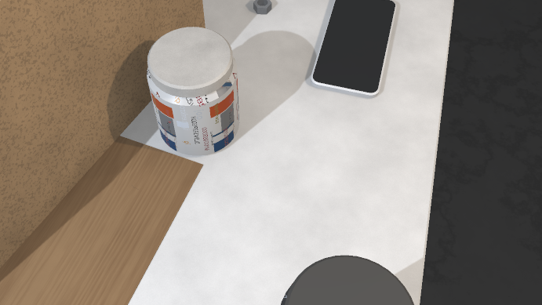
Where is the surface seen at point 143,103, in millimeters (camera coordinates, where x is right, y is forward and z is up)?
(-134, 592, 52)

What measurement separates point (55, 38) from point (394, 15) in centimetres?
40.0

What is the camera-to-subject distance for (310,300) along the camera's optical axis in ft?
1.098

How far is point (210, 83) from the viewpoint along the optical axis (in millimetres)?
486

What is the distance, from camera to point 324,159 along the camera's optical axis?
568 millimetres

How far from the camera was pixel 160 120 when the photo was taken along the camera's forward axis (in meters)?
0.537

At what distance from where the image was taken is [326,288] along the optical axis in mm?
339

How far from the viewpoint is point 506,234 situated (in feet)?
4.220

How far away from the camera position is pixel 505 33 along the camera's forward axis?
163.9 cm

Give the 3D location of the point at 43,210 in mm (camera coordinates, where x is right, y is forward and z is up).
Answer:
(-209, 516, -53)

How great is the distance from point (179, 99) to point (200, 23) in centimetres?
16.4

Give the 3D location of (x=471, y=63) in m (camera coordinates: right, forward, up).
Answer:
(0.539, 1.573, 0.242)

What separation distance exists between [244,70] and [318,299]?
1.147 feet

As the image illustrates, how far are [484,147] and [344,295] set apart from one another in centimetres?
118.2

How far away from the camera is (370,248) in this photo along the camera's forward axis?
0.515 m

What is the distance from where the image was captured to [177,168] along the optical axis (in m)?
0.557
